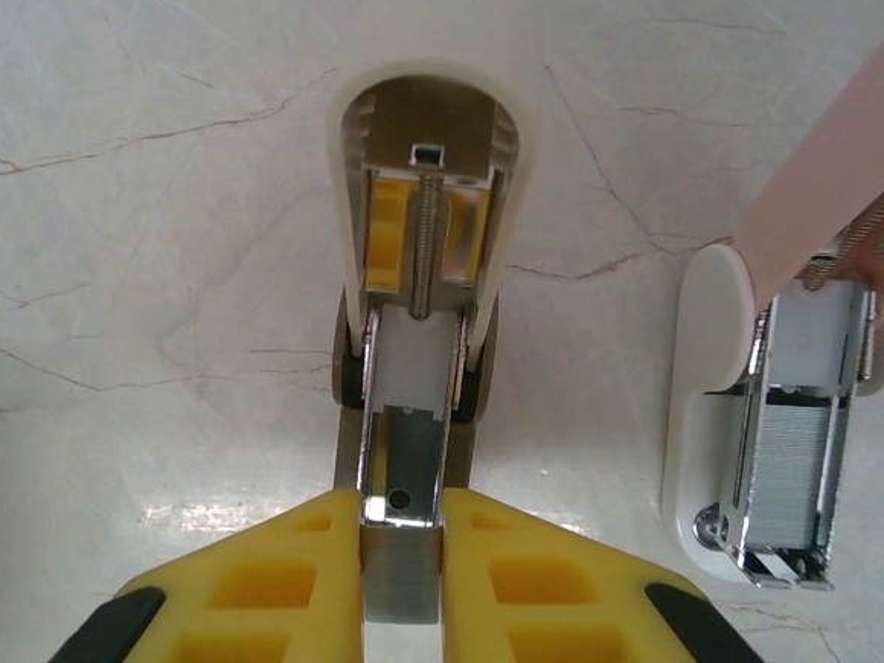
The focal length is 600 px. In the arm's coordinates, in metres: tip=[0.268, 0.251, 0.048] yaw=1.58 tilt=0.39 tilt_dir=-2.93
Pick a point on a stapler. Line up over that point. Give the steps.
Stapler: pixel (427, 191)
Going straight down, the gripper lands at: (398, 525)
Gap right in the image: about 0.005 m
Gap up in the image: about 0.049 m
Image right, in the arm's axes = (cos(yaw), sin(yaw)) = (cos(1.58), sin(1.58)) = (-0.009, 1.000)
Image up, in the arm's axes = (-sin(yaw), cos(yaw)) = (-1.000, -0.009)
Move = gap right * image right + gap up * image up = 0.005 * (-0.009, 1.000) + 0.049 * (-1.000, -0.009) = (-0.049, 0.005) m
Goal = tip + move = (0.268, 0.251) + (-0.049, 0.005) = (0.219, 0.256) m
Length of the move = sqrt((-0.049)^2 + 0.005^2) = 0.049 m
Lined up before moving (within 0.02 m)? 0.049 >= 0.02, so no
